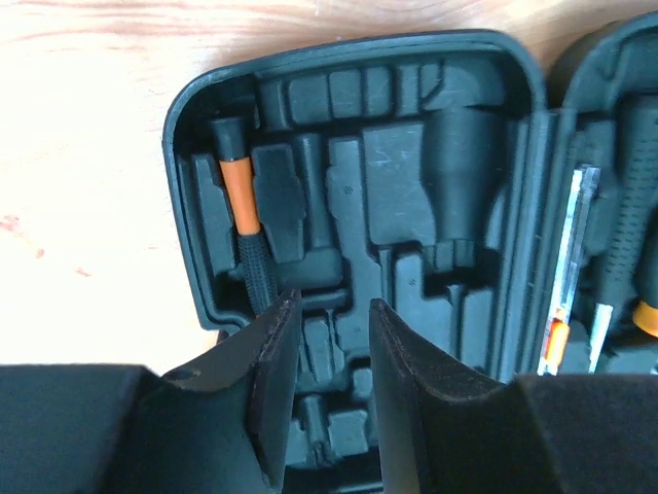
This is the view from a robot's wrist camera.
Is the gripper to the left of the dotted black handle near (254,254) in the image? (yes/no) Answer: no
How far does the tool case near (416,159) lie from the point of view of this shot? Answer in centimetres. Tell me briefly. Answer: Maybe 16.5 cm.
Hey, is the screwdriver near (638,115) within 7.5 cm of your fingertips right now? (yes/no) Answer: no
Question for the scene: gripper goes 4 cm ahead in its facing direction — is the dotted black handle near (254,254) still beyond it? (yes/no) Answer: no
